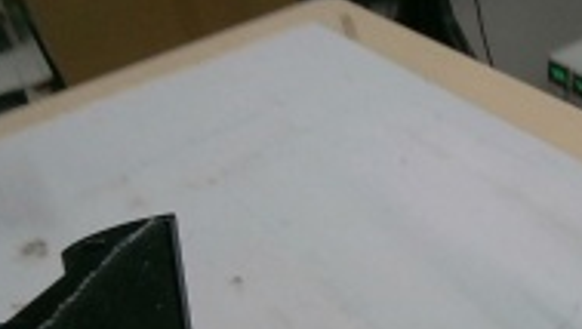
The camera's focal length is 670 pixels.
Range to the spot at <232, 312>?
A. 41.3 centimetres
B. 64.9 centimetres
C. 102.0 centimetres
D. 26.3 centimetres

A

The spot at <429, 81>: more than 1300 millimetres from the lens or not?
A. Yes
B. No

B

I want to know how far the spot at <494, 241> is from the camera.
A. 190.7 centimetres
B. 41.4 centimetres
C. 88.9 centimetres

B

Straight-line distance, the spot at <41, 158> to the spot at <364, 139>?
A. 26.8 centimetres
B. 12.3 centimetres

A

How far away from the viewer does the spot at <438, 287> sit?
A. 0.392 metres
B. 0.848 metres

A

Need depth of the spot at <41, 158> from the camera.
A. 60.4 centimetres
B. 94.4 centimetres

A

